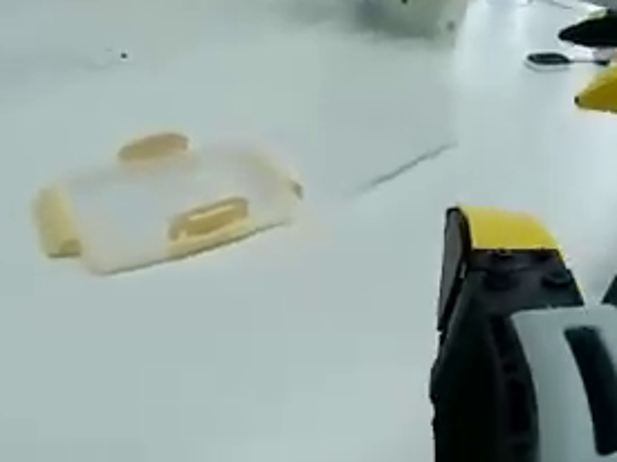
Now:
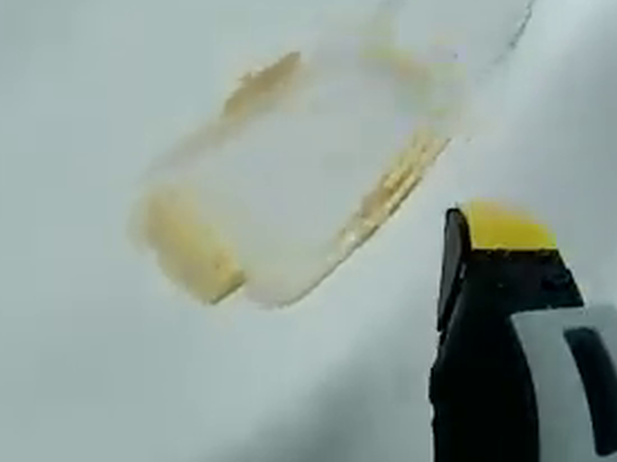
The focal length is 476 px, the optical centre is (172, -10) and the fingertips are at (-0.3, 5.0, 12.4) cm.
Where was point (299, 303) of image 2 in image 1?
[111, 277]
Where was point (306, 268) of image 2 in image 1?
[124, 259]
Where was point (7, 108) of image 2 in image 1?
out of view
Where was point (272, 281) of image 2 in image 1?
[98, 259]
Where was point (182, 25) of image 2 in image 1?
[131, 110]
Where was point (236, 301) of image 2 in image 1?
[69, 262]
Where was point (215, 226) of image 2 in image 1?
[74, 219]
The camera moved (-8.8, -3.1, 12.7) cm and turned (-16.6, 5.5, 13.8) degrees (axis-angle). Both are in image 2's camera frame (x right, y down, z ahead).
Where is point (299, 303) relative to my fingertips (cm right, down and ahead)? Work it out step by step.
Match in image 1: (111, 277)
Lens distortion: too large to triangulate
Estimated depth ≈ 17.3 cm
Right of the camera ≈ 5.7 cm
Down from the camera ≈ 14.0 cm
Offset = (right, down, depth) - fingertips = (5.7, 14.0, 17.3) - (-0.3, 5.0, 12.4) = (6.0, 9.0, 4.9) cm
Between the fingers? no
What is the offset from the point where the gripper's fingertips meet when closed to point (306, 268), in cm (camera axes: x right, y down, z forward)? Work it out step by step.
Match in image 1: (124, 259)
Lens distortion: too large to triangulate
Estimated depth ≈ 18.8 cm
Right of the camera ≈ 6.2 cm
Down from the camera ≈ 12.9 cm
Offset = (right, down, depth) - fingertips = (6.2, 12.9, 18.8) - (-0.3, 5.0, 12.4) = (6.5, 7.9, 6.4) cm
Between the fingers? no
